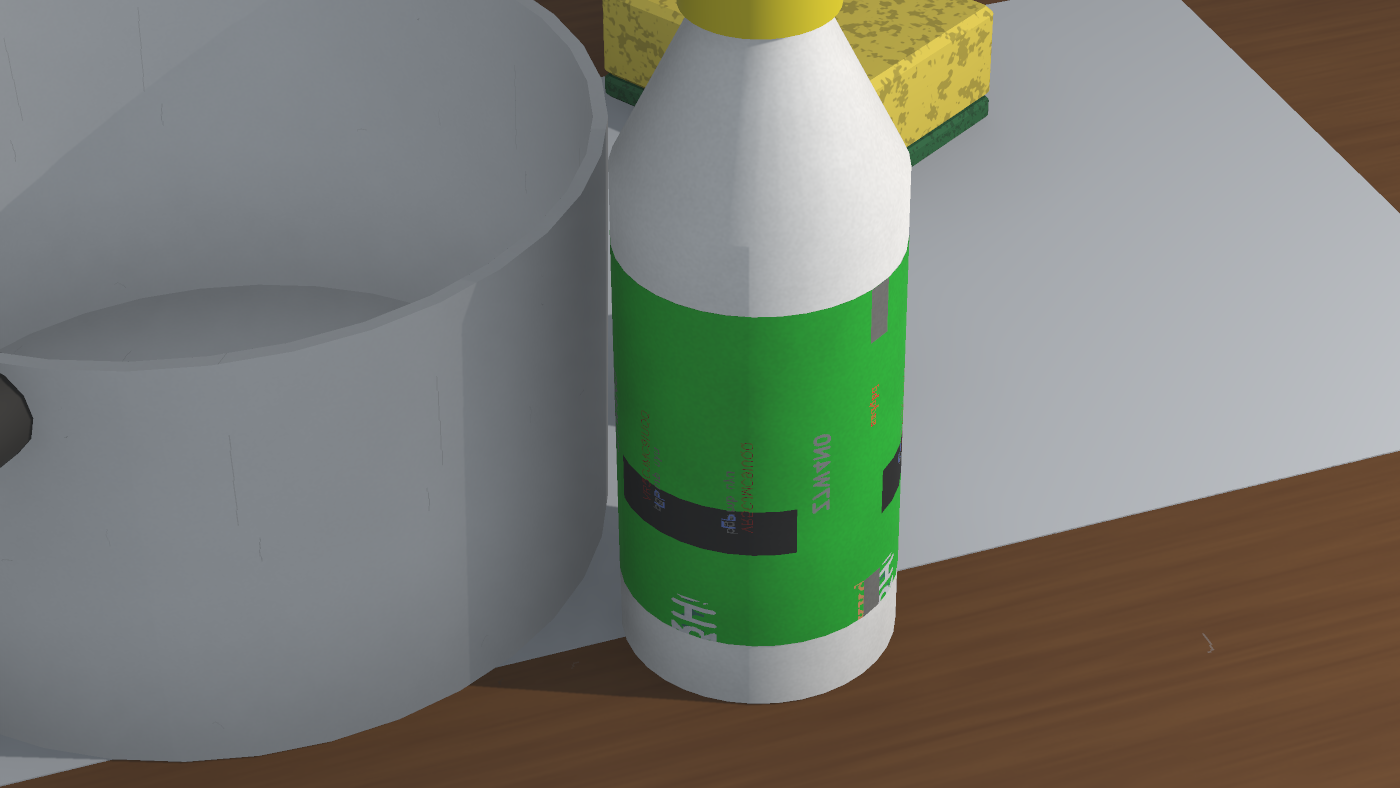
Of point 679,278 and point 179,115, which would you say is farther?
point 179,115

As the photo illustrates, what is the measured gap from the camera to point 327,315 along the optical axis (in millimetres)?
725

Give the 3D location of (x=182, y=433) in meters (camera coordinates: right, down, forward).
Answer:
(-0.093, 0.007, 0.559)

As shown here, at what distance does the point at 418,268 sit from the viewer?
2.371ft

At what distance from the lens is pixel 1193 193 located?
0.773 metres

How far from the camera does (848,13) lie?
783 millimetres

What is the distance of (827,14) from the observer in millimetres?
550

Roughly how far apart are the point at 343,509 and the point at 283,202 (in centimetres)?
16.1

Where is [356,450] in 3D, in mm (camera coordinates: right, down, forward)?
(-63, 10, 573)

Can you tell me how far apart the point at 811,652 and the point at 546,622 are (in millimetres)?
59

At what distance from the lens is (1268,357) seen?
2.346 feet

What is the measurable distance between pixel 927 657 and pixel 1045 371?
0.344 ft

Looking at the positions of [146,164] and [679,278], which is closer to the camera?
[679,278]

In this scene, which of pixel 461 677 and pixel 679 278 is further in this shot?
pixel 461 677

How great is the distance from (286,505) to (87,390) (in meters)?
0.044

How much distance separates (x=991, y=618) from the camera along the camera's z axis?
641 millimetres

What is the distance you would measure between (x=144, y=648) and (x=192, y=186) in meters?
0.162

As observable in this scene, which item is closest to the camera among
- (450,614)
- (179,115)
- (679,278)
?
(679,278)

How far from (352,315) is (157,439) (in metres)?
0.169

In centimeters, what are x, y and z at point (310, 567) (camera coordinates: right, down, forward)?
(-7.3, 3.3, 58.4)

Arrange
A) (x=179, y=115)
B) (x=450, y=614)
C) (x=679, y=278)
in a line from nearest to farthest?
(x=679, y=278) < (x=450, y=614) < (x=179, y=115)

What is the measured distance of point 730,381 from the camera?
1.883 feet

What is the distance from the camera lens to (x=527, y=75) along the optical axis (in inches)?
26.22
